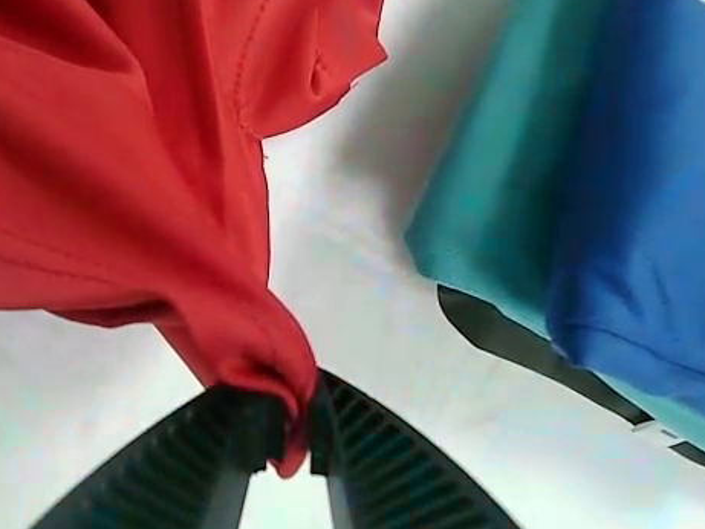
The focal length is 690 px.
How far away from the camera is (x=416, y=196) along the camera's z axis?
227mm

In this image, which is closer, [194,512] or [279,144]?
[194,512]

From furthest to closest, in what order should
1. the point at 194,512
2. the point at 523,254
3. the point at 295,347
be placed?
the point at 523,254
the point at 295,347
the point at 194,512

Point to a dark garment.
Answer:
[542,356]

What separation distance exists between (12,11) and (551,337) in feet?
0.43

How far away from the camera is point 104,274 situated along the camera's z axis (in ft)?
0.44

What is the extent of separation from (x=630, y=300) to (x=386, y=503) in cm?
7.7

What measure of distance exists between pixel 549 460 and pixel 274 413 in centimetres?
14.9

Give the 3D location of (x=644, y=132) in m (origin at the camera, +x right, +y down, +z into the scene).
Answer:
(0.065, -0.029, 0.158)

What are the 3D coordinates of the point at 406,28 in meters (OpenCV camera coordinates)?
(0.017, -0.075, 0.224)

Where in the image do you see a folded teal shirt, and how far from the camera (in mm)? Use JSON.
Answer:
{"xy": [496, 213], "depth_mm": 173}

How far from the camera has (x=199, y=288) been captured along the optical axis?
13.2cm

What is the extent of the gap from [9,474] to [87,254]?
0.11 m

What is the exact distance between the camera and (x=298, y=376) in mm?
132

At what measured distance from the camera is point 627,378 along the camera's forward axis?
14.8 cm

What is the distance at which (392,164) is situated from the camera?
22.5 centimetres

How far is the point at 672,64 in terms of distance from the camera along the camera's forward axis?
16.2 centimetres

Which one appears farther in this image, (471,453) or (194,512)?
(471,453)

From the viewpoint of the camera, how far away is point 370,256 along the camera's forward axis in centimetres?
22.5
